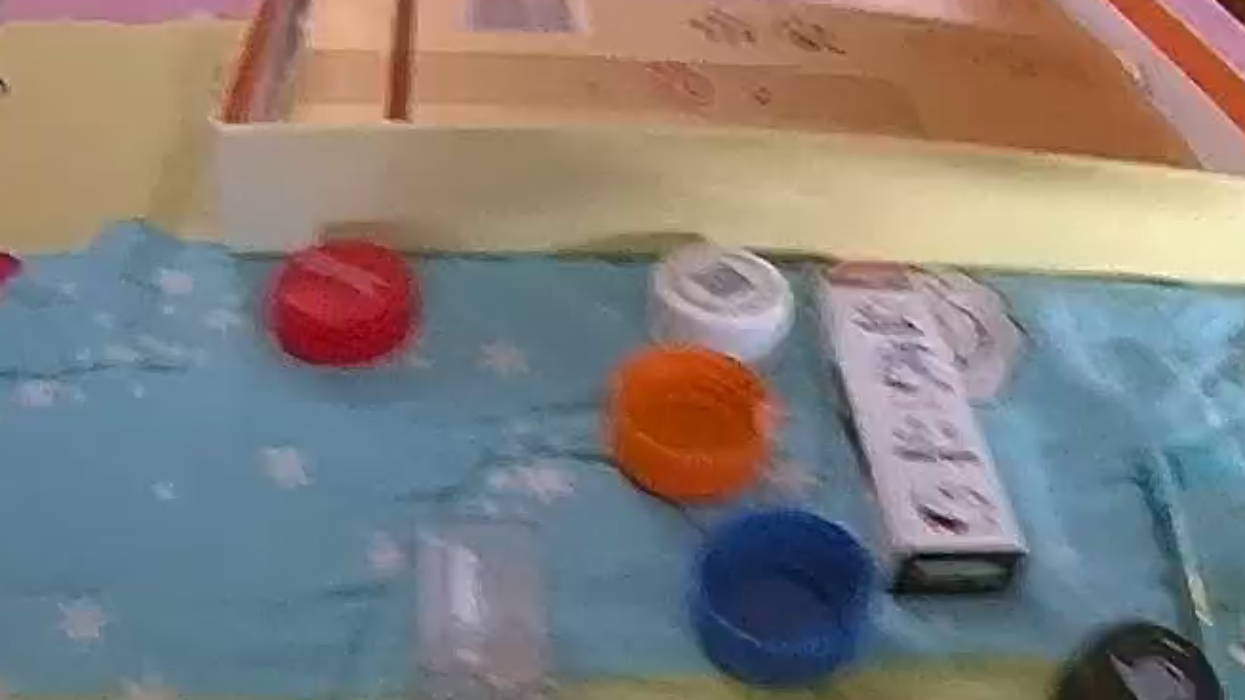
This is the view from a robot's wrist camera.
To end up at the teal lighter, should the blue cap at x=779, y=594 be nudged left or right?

right

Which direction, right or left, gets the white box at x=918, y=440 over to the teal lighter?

right

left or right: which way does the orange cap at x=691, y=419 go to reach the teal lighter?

right

